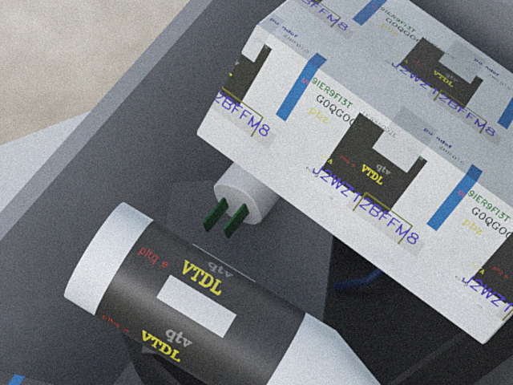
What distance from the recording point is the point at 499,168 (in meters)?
0.456

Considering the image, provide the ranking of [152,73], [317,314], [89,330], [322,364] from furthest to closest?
[89,330] → [152,73] → [317,314] → [322,364]

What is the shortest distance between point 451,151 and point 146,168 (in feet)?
0.617

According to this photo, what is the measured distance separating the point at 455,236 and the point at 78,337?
0.230 metres

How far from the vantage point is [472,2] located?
0.539m

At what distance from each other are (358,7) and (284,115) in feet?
0.227

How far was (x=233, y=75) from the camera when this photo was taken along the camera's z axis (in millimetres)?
467

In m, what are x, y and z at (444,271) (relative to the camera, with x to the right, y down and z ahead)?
(0.079, 0.033, 0.468)

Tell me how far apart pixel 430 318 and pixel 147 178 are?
163 millimetres

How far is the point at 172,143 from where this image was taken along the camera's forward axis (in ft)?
1.931

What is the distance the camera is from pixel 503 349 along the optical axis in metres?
0.524

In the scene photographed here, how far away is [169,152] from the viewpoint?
58.9 centimetres

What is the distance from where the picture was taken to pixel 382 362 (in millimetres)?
540

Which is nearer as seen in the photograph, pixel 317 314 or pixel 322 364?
pixel 322 364

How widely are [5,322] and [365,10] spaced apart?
225 millimetres

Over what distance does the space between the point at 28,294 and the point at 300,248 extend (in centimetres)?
13.5

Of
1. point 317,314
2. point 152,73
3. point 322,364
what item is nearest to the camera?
point 322,364

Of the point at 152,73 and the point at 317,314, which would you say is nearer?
the point at 317,314

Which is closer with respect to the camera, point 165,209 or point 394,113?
point 394,113

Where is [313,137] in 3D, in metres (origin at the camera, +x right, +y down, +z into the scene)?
(0.024, -0.023, 0.464)

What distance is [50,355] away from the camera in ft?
1.895

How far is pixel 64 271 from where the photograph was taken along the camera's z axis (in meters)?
0.556

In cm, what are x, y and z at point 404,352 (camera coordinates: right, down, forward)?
(7.2, 7.8, 54.2)
